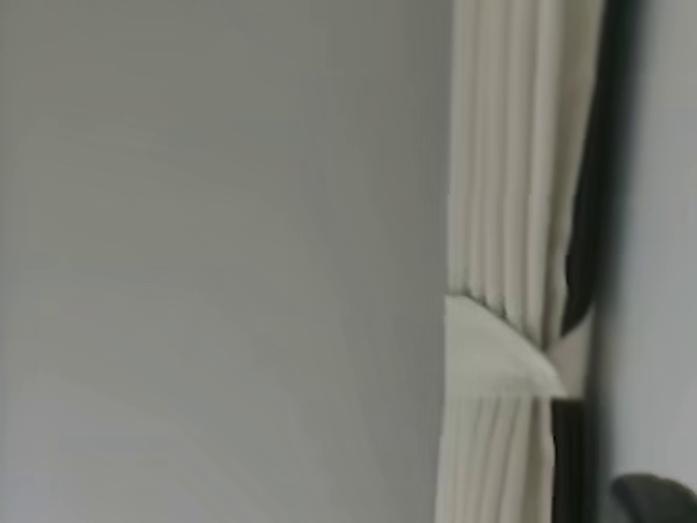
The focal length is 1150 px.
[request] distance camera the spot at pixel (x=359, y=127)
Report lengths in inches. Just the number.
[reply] 53
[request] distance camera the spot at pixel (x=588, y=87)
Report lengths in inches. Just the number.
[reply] 42
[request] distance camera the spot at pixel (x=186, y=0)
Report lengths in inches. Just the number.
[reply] 53
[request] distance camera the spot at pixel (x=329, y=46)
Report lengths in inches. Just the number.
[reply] 53
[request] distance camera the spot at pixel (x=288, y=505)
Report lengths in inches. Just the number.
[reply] 56
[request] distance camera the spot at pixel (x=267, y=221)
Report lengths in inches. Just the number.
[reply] 54
